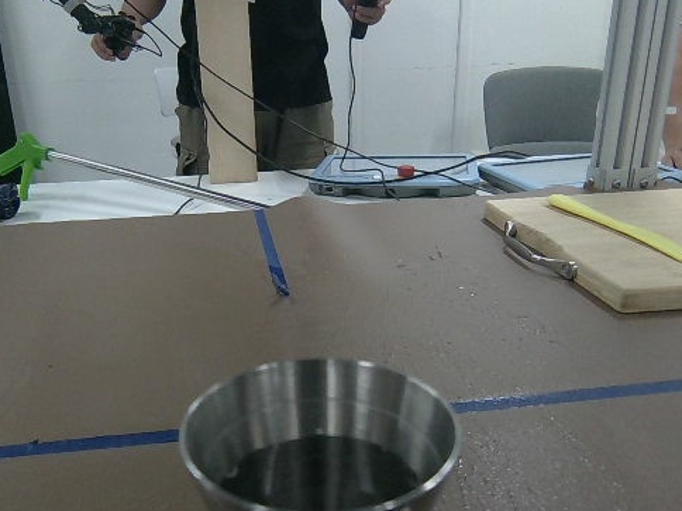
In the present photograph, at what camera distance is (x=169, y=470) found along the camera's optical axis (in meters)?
0.281

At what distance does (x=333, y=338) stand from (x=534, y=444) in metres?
0.142

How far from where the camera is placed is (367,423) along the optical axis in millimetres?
198

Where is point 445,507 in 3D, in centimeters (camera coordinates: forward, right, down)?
(26.2, 4.2, 10.1)

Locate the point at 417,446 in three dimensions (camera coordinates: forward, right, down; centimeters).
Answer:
(18.8, 2.2, 5.5)

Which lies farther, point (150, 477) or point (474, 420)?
point (474, 420)

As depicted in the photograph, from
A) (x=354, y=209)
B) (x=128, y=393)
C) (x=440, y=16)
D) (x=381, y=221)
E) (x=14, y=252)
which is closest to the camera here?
(x=128, y=393)

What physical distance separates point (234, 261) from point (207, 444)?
37.4 cm

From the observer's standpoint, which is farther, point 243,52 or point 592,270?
point 243,52

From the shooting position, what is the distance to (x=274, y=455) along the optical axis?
18.5cm

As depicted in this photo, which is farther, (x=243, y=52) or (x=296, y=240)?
(x=243, y=52)

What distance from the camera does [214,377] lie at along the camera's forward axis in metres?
0.358

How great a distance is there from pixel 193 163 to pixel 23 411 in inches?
51.00

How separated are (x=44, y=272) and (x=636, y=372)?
1.410 feet

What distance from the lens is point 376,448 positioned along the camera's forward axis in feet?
0.632

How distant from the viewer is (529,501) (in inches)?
10.44

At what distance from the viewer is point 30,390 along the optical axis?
1.129 feet

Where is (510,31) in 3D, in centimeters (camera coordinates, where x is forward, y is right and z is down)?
(264.1, 65.6, -86.9)

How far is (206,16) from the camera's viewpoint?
117.9cm

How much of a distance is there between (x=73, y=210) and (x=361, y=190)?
498mm

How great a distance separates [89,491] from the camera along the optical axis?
0.267m

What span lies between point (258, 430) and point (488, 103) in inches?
88.30

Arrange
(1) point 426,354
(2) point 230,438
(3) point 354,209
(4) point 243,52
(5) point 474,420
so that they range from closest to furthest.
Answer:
(2) point 230,438 < (5) point 474,420 < (1) point 426,354 < (3) point 354,209 < (4) point 243,52
